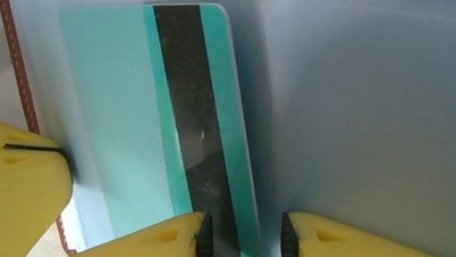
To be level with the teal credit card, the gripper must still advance 14 mm.
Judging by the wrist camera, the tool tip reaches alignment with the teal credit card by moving up.
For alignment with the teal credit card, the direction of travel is left.
